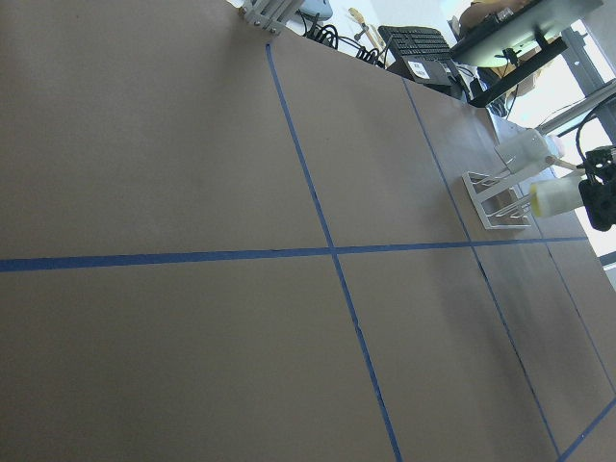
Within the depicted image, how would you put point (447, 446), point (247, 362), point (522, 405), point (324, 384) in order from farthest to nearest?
point (522, 405), point (447, 446), point (324, 384), point (247, 362)

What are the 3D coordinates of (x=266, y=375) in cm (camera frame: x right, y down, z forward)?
(-4.3, 14.3, 44.9)

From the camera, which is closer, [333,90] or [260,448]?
[260,448]

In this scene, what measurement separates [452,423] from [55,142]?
22.87 inches

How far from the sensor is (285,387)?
45.8 centimetres

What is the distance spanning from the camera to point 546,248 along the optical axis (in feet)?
3.716

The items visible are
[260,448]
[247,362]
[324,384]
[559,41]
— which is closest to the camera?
[260,448]

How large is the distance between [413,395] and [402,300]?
0.132 metres

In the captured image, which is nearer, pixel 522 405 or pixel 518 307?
pixel 522 405

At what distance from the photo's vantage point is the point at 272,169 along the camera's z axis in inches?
22.97

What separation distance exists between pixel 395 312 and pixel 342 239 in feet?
0.417

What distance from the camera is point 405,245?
713mm

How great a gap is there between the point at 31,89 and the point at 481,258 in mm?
772

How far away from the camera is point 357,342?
553mm

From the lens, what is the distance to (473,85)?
1.547 meters

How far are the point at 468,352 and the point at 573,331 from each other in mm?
478

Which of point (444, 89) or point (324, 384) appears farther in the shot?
point (444, 89)

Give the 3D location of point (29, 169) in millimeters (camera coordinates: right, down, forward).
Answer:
(-239, -55, 381)

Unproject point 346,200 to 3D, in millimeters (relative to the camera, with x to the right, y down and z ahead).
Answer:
(57, -49, 661)

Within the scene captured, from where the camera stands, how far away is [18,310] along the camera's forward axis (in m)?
0.334

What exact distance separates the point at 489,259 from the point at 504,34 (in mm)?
637

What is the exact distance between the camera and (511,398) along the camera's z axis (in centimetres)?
73.0

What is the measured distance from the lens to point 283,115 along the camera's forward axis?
2.123 ft
